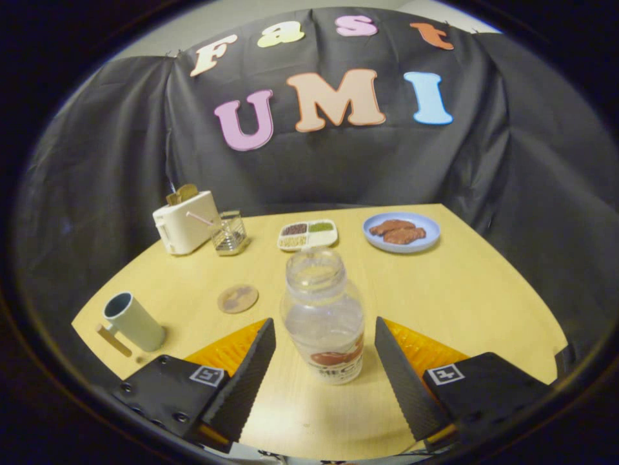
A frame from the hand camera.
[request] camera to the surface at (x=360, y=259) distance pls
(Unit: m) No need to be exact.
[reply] Looks like 0.43 m.
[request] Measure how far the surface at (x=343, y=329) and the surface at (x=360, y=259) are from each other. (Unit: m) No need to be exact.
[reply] That's roughly 0.31 m.
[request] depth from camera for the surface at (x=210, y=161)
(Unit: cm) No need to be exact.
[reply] I'd say 92 cm.
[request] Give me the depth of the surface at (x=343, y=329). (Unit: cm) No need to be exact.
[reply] Its depth is about 13 cm.
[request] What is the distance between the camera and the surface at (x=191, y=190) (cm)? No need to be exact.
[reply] 65 cm, roughly.
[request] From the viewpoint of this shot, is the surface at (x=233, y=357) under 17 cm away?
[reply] Yes
